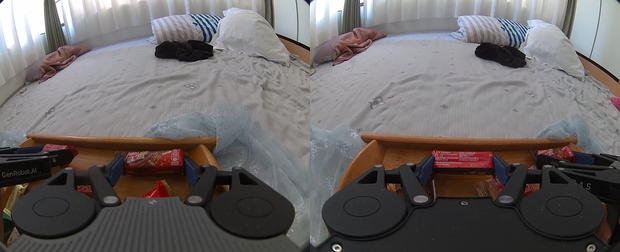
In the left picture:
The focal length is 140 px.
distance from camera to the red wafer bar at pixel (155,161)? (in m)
roughly 0.136 metres
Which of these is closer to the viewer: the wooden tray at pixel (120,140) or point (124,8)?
the wooden tray at pixel (120,140)
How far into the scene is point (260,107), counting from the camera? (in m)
roughly 0.226 metres
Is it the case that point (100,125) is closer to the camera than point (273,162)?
no
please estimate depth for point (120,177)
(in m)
roughly 0.162 metres
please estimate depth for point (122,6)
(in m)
roughly 1.031 metres
